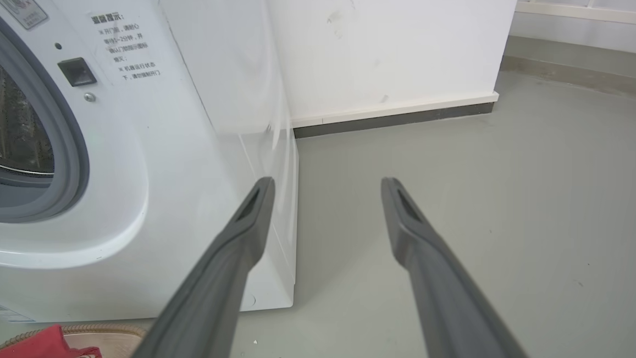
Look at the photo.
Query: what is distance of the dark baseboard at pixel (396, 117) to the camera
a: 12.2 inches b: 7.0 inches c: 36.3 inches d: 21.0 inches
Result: c
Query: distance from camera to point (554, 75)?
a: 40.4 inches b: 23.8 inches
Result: a
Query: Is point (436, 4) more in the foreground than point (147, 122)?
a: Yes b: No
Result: b
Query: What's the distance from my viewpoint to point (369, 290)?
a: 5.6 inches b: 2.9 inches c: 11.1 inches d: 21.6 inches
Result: d
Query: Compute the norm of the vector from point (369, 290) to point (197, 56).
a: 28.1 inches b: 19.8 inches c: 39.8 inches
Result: b
